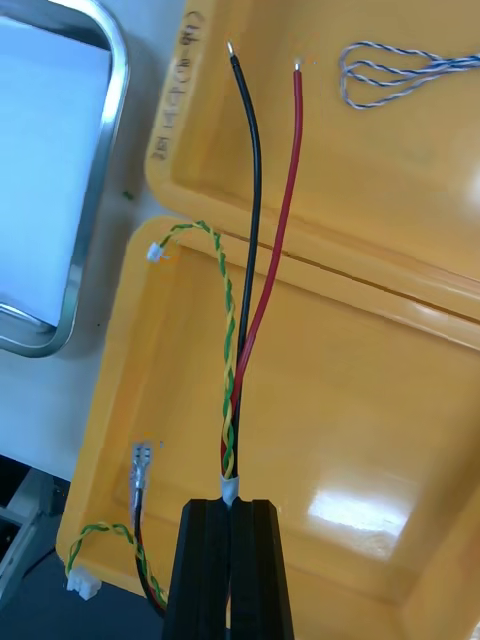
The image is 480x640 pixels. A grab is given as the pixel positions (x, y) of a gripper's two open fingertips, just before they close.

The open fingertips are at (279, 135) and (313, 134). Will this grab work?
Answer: Yes

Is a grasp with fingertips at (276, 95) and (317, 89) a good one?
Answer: Yes

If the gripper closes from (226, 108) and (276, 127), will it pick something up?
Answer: Yes

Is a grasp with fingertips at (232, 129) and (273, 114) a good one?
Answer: Yes

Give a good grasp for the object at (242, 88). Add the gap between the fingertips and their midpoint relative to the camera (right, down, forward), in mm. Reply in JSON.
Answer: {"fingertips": [[224, 147], [277, 85]], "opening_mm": 49, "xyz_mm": [12, -128, 248]}

